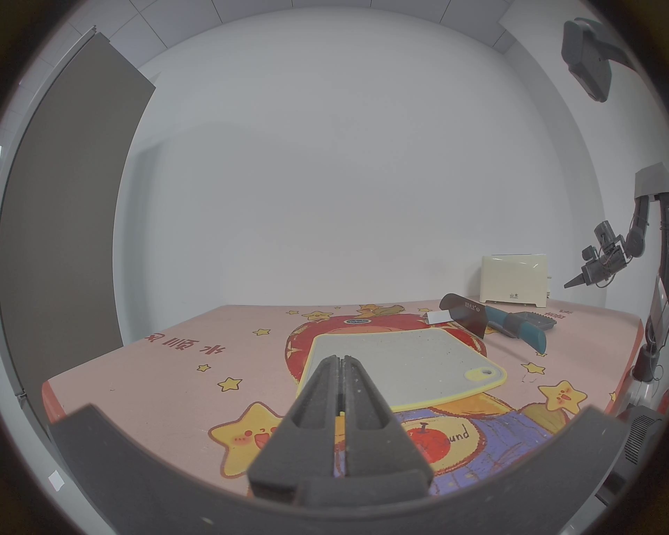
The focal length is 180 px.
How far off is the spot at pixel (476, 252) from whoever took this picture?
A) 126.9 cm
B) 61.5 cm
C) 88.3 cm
B
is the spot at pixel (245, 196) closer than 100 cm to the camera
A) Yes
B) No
A
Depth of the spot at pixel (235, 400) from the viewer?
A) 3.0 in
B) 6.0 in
B
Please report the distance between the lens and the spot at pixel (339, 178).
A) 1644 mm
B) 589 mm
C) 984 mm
B
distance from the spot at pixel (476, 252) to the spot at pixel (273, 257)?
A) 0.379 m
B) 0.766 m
B
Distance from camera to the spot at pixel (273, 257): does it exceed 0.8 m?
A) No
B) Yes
A
